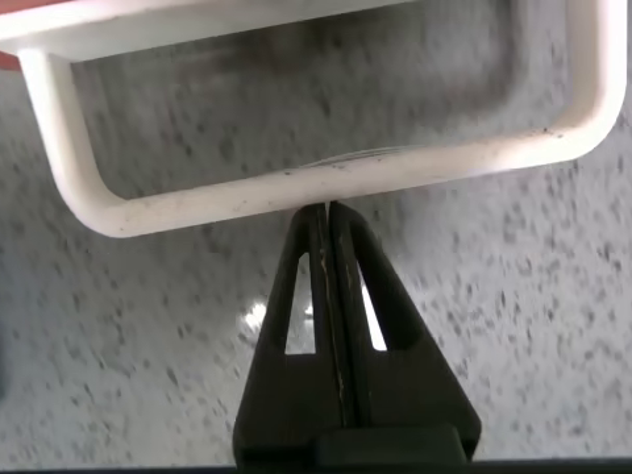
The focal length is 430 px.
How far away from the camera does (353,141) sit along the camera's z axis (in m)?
0.151

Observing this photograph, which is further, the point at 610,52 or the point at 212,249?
the point at 212,249

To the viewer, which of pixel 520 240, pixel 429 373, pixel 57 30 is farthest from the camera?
pixel 520 240

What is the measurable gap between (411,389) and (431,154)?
64 millimetres

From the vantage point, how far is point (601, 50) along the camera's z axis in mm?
109

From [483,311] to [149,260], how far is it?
12.9 cm

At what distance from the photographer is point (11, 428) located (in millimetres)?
162

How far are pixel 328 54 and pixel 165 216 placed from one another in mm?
78

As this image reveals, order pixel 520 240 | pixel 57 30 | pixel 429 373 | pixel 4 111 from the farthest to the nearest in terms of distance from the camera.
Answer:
1. pixel 520 240
2. pixel 4 111
3. pixel 57 30
4. pixel 429 373

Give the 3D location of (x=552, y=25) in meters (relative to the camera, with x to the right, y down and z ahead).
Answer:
(0.081, -0.072, 0.149)

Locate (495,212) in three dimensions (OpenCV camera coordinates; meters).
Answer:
(0.066, -0.009, 0.161)

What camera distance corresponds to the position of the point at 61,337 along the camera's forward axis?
15.6 cm

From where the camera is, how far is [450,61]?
0.487 feet

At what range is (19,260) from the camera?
0.488ft

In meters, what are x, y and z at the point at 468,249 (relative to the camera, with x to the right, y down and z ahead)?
(0.057, 0.005, 0.163)

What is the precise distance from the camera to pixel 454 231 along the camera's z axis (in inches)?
6.34

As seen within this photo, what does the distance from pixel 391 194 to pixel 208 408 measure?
11.0cm

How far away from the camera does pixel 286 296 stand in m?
0.094

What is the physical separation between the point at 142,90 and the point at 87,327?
0.090 m

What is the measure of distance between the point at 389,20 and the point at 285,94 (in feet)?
0.140

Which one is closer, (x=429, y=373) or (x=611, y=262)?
(x=429, y=373)

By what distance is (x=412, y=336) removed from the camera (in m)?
0.081

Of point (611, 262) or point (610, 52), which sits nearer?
point (610, 52)
